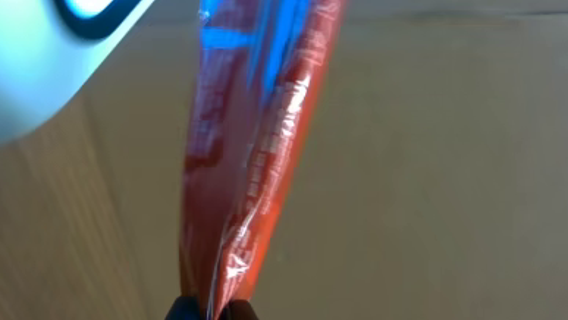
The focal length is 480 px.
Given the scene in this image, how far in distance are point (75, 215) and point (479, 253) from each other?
27.6cm

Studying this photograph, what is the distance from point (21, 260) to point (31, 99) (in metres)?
0.108

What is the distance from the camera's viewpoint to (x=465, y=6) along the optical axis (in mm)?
237

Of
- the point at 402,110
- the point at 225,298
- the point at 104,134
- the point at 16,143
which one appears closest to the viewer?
the point at 225,298

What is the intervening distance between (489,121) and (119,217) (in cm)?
22.0

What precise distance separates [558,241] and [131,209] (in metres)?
0.286

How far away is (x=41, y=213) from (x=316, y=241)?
0.210 m

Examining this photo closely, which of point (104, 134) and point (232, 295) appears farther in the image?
point (104, 134)

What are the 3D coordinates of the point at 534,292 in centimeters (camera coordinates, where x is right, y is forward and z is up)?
(18.5, 38.5, -9.9)

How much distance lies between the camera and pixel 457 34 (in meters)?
0.247

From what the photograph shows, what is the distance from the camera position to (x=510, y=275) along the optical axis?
0.372m

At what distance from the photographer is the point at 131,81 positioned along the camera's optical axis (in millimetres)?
263

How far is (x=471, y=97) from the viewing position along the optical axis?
27.1 cm

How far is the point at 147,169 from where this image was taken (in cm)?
30.7

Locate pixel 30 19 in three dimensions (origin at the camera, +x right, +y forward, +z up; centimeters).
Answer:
(-4.4, 7.7, 2.4)

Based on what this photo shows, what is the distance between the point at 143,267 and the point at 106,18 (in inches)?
10.57

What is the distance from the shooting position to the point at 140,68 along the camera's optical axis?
25.7 cm

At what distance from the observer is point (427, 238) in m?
0.348

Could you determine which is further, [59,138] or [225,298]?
[59,138]

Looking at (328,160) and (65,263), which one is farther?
(328,160)

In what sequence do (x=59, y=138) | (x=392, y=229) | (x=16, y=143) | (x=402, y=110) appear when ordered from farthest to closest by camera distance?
(x=392, y=229) → (x=402, y=110) → (x=59, y=138) → (x=16, y=143)

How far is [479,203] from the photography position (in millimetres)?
324

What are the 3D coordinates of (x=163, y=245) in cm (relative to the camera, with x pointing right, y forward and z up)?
(-9.6, 36.9, -6.8)
